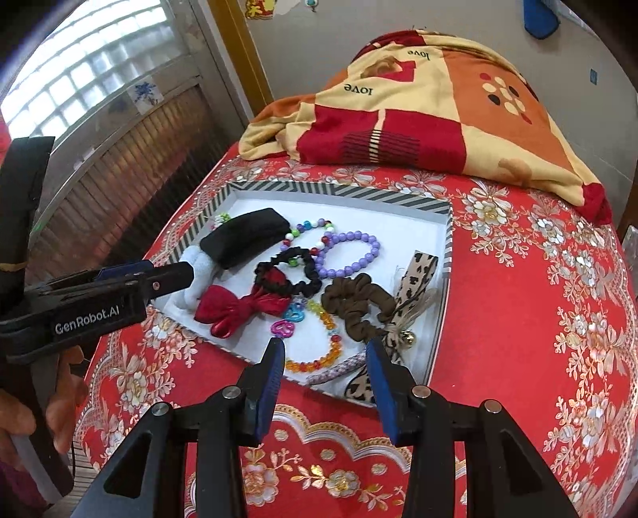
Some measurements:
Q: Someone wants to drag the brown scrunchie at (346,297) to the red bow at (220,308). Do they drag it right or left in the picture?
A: left
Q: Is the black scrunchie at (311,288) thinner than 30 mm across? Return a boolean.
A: false
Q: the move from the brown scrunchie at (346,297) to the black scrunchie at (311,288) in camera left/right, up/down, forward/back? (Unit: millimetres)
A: 34 mm to the left / 8 mm up / 20 mm forward
